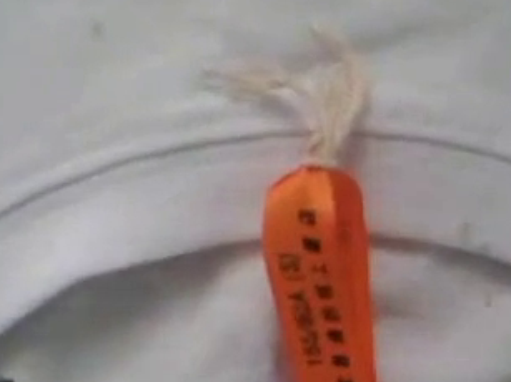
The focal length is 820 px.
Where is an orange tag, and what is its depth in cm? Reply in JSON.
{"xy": [313, 213], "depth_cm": 13.0}
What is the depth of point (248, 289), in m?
0.148
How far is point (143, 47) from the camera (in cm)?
14.1
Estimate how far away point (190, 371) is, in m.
0.150
